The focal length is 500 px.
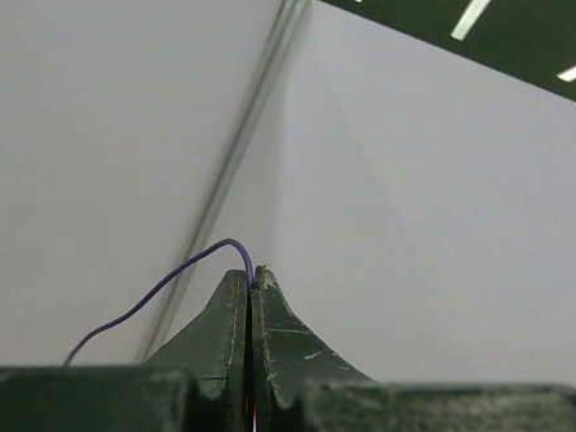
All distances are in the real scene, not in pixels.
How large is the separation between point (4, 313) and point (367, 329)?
1.880 ft

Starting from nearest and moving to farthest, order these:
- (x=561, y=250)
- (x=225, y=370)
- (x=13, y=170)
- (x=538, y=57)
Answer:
1. (x=225, y=370)
2. (x=13, y=170)
3. (x=561, y=250)
4. (x=538, y=57)

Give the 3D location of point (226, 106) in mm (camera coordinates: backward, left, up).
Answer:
(-868, 107, 191)

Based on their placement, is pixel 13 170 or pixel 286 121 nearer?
pixel 13 170

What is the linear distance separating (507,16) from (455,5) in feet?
0.844

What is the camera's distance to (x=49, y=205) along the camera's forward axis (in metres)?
0.510

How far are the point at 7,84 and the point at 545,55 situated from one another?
9.623 ft

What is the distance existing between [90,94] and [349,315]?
0.559 m

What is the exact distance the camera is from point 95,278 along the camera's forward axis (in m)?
0.647

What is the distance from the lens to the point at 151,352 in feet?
3.053

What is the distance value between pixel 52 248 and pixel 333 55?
550mm

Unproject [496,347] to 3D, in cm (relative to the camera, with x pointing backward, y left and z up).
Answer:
(-83.3, -33.5, -21.2)

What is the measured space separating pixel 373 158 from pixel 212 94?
28.4cm

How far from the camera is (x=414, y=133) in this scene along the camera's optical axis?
32.86 inches

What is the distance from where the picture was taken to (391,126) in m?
0.841

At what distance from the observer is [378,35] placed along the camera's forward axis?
2.733 feet

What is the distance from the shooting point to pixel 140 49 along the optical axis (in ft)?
1.878

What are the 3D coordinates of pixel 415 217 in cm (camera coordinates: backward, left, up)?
(-84.1, -20.8, -0.3)

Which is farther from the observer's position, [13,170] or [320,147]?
[320,147]

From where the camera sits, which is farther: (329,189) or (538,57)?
(538,57)

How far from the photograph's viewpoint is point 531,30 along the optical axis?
2.629 meters

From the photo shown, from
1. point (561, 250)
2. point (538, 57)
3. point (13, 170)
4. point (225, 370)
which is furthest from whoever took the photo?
point (538, 57)

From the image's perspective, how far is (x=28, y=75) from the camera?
0.427 meters
